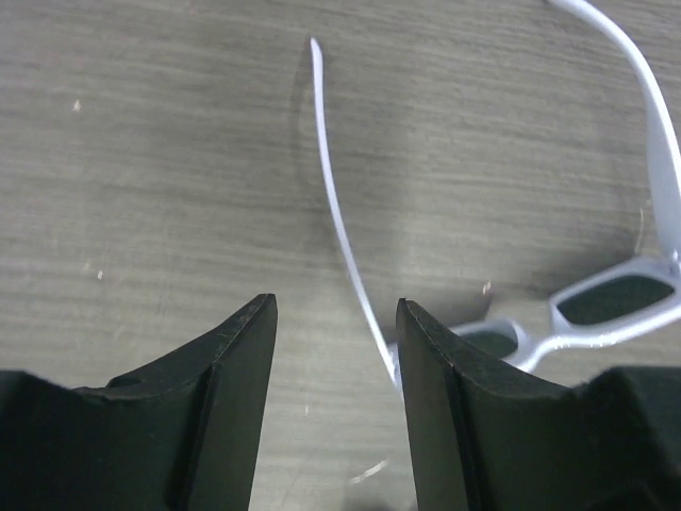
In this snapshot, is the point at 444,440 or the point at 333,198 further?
the point at 333,198

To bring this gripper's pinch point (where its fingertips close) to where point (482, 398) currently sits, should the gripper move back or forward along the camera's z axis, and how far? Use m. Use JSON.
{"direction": "back", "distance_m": 0.089}

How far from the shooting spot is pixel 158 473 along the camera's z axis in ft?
0.196

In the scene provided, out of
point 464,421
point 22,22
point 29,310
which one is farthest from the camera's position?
point 29,310

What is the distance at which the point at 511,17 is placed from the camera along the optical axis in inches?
6.91

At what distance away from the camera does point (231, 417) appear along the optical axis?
89 mm

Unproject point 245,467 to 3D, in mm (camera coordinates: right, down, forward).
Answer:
(-24, 53, 104)

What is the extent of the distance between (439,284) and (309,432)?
105mm

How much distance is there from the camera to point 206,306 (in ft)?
0.644

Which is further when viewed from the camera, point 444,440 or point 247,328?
point 247,328

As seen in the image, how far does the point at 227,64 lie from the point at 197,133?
0.031m

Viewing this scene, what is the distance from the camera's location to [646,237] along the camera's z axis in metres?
0.212

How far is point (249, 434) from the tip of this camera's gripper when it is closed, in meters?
0.056

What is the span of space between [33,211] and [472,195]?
0.194 meters

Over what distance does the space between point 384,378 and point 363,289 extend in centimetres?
5.2

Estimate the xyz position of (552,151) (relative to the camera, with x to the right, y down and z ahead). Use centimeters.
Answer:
(9.9, -4.9, 19.4)

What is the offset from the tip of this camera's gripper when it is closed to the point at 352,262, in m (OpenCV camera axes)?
(0.008, -0.014, 0.048)

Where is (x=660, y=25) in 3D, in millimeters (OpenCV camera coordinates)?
(142, -103, 183)

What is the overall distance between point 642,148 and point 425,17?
0.122 meters

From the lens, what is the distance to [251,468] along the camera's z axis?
0.111 metres

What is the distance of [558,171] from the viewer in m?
0.197

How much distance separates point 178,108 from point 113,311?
0.319 ft

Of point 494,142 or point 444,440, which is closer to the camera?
point 444,440

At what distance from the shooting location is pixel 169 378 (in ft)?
0.245

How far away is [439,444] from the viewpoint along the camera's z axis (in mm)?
84

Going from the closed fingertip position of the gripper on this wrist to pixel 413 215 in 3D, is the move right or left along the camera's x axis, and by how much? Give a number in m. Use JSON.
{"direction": "right", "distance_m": 0.036}

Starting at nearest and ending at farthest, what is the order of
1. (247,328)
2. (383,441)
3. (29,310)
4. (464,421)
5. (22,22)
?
(464,421), (247,328), (22,22), (29,310), (383,441)
